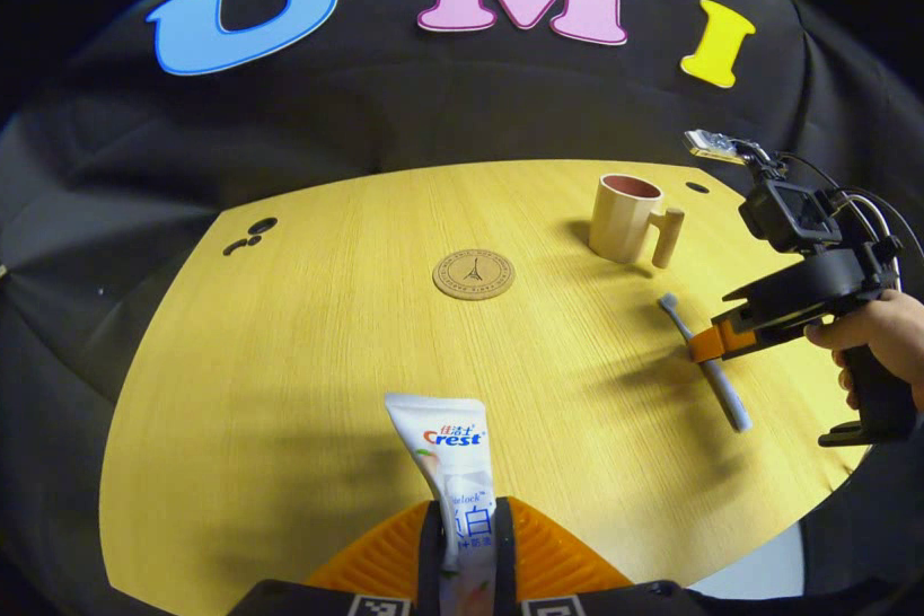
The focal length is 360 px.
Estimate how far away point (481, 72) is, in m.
0.414
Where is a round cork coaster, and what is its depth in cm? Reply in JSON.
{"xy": [473, 273], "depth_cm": 38.1}
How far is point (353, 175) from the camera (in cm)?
56.0
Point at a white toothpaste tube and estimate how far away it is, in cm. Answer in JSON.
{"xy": [450, 457], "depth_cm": 12.9}
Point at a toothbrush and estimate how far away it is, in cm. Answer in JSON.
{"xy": [711, 367], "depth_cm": 28.3}
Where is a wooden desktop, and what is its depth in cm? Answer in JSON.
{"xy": [292, 360], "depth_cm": 30.3}
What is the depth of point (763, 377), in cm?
28.1
